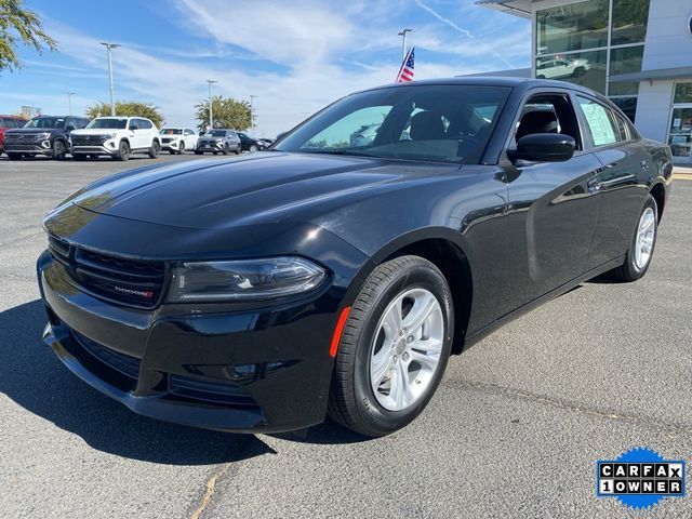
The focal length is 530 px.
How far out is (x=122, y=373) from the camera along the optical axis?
209 cm

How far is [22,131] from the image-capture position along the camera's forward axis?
20.2 m

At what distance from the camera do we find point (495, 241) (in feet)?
8.43

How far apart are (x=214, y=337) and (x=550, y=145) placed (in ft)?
6.20

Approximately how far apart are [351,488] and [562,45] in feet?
80.6

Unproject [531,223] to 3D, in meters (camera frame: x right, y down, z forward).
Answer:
(0.99, -0.19, 2.81)

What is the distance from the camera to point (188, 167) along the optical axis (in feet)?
9.63

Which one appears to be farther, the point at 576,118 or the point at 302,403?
the point at 576,118

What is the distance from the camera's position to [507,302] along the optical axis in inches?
110

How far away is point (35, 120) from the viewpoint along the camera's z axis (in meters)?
21.3

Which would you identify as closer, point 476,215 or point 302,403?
point 302,403

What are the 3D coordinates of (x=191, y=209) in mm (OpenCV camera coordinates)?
(-608, -198, 2086)

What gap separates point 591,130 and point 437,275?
213cm

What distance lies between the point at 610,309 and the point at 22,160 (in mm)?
22807

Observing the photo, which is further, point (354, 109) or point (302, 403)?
point (354, 109)

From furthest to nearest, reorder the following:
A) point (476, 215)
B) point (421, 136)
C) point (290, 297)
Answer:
point (421, 136), point (476, 215), point (290, 297)

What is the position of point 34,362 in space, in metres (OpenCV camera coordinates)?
(-1.71, 0.57, 2.90)

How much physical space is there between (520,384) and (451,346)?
1.68ft

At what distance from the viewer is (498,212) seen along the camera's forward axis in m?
2.57

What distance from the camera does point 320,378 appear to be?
6.26 ft

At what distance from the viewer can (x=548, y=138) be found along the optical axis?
265 centimetres

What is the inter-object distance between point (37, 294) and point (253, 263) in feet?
9.85

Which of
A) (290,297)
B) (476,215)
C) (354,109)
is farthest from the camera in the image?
(354,109)
